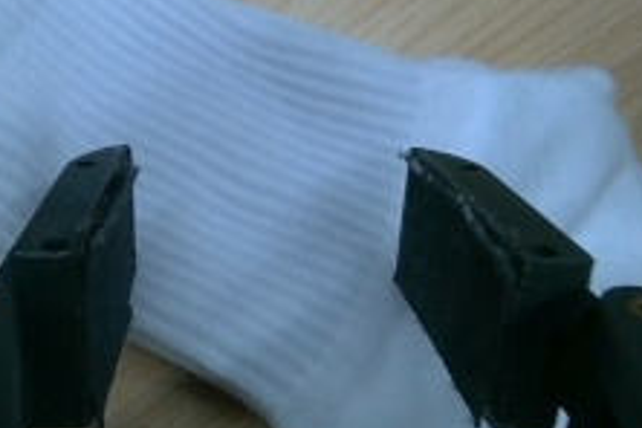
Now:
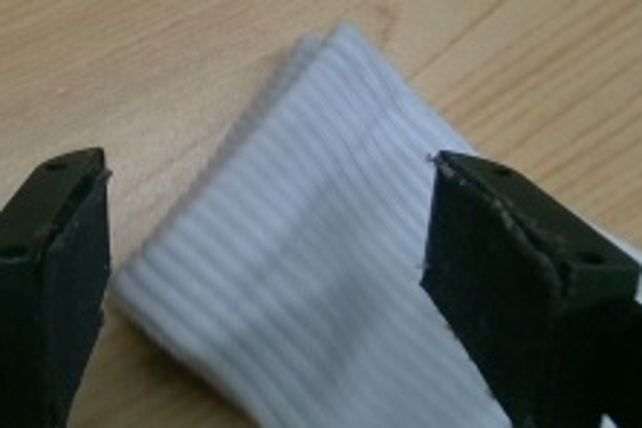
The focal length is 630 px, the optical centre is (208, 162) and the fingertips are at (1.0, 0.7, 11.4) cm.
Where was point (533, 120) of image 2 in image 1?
[418, 25]
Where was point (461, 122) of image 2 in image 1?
[345, 35]
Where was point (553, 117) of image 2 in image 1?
[439, 20]
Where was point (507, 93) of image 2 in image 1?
[390, 4]
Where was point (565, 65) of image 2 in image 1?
out of view
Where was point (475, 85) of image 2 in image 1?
out of view
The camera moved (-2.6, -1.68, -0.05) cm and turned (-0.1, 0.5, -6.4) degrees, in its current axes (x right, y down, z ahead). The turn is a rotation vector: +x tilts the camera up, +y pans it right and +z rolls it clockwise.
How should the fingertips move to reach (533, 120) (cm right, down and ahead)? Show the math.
In image 1: (418, 25)
Lens distortion: small
With the camera's turn undone = (418, 25) rotated by (0.1, -0.5, 6.4) degrees = (426, 48)
Shift in x = 426 − 533 = -107 px
Pixels from centre = 426 − 208 = 218 px
Depth = (focal length × move right − pixels from centre × move ahead) ÷ shift = (630 × (-2.6) − 218 × (-0.05)) ÷ (-107) = (-1638 − (-10.9)) ÷ (-107) = -1627.1 ÷ (-107) = 15.2 cm
Right of the camera = (x − centre x) × depth ÷ focal length = (533 − 208) × 15.2 ÷ 630 = 7.8 cm
Down from the camera = (y − centre y) × depth ÷ focal length = (120 − 162) × 15.2 ÷ 630 = -1.0 cm
From the fingertips = (right, down, depth) − fingertips = (7.8, -1.0, 15.2) − (1.0, 0.7, 11.4) = (6.8, -1.7, 3.8) cm
Between the fingers? no
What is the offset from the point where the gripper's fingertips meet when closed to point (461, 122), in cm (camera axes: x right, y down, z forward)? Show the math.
In image 1: (345, 35)
Lens distortion: small
With the camera's turn undone = (345, 35) rotated by (0.1, -0.5, 6.4) degrees = (353, 50)
Shift in x = 353 − 461 = -108 px
Pixels from centre = 353 − 208 = 145 px
Depth = (focal length × move right − pixels from centre × move ahead) ÷ shift = (630 × (-2.6) − 145 × (-0.05)) ÷ (-108) = (-1638 − (-7.25)) ÷ (-108) = -1630.75 ÷ (-108) = 15.1 cm
Right of the camera = (x − centre x) × depth ÷ focal length = (461 − 208) × 15.1 ÷ 630 = 6.1 cm
Down from the camera = (y − centre y) × depth ÷ focal length = (122 − 162) × 15.1 ÷ 630 = -1.0 cm
From the fingertips = (right, down, depth) − fingertips = (6.1, -1.0, 15.1) − (1.0, 0.7, 11.4) = (5.1, -1.7, 3.7) cm
Between the fingers? no
